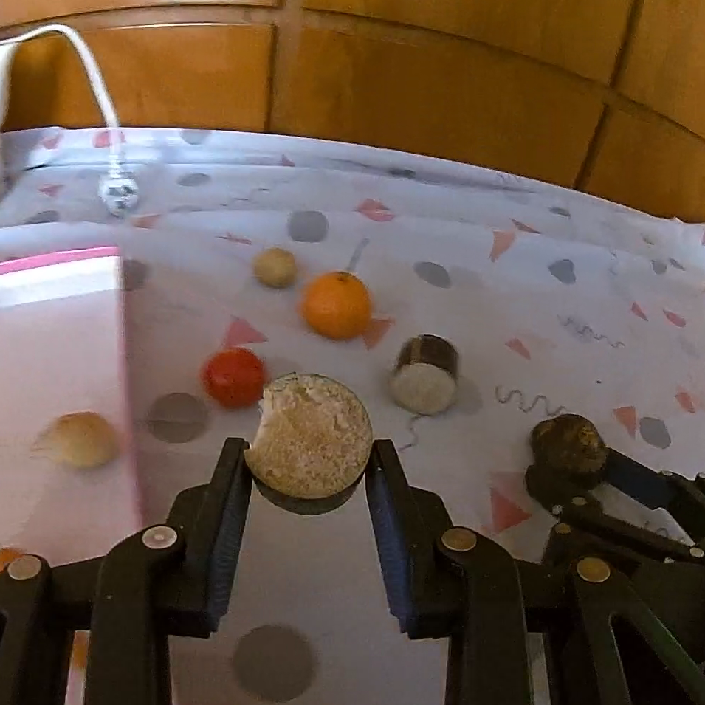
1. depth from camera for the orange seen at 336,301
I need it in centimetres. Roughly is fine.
25 centimetres
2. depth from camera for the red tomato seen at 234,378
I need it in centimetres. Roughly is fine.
21 centimetres
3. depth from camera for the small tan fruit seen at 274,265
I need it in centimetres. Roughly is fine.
28 centimetres
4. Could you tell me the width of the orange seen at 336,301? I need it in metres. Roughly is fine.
0.04 metres
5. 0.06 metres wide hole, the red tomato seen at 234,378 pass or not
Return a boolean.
true
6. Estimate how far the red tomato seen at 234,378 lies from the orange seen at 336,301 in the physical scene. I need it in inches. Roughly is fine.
3 inches
